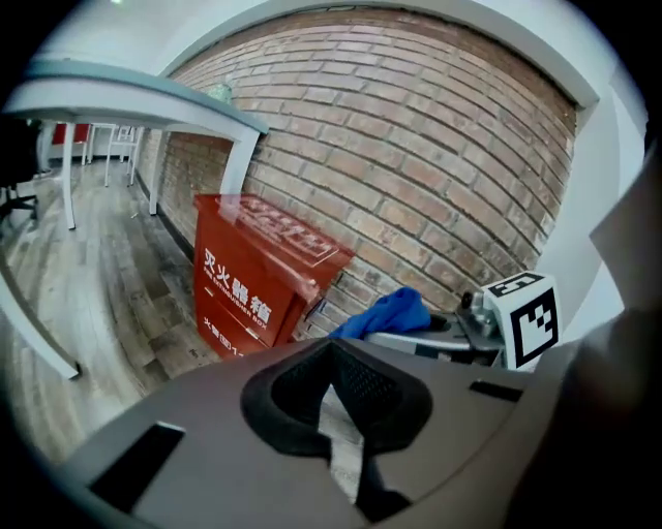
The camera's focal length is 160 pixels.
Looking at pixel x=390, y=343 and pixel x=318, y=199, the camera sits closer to pixel x=390, y=343.
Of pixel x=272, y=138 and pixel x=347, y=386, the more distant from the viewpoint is pixel x=272, y=138.
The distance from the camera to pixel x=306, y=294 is 0.21 m.
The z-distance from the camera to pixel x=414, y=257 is 0.38 m.
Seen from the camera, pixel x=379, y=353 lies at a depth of 0.08 m.
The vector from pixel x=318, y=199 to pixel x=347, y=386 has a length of 0.43 m.
